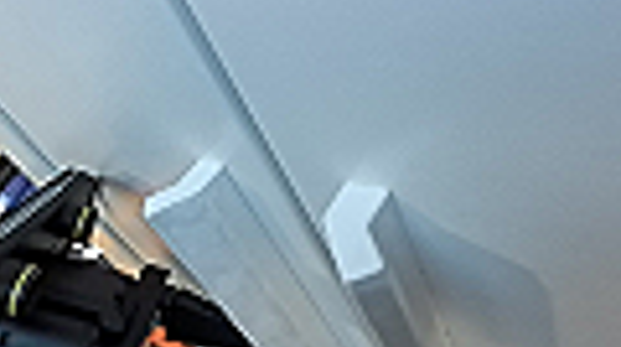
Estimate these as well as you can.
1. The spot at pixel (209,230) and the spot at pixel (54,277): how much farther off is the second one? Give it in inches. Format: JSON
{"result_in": 1.5}
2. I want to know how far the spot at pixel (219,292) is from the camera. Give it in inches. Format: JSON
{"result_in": 7.4}
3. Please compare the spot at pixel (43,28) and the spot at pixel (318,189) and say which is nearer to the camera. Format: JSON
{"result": "spot at pixel (318,189)"}
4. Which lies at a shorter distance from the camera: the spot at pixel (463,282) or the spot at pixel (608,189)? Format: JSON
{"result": "spot at pixel (608,189)"}
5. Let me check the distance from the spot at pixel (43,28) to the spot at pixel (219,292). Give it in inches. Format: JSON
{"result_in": 5.4}
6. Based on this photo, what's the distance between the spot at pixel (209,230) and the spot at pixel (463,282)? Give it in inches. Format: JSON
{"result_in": 3.6}
